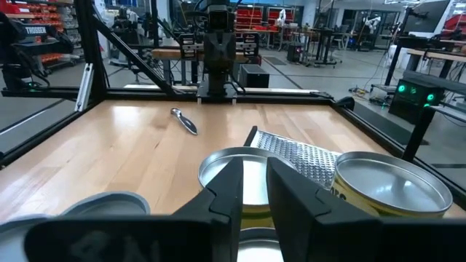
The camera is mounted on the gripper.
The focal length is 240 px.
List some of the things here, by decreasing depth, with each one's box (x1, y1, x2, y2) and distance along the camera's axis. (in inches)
- black monitor: [404, 1, 449, 33], 103.9 in
- black utility knife: [170, 108, 197, 135], 21.7 in
- metal grater: [250, 130, 340, 190], 12.8 in
- yellow metal can: [331, 151, 453, 217], 9.6 in

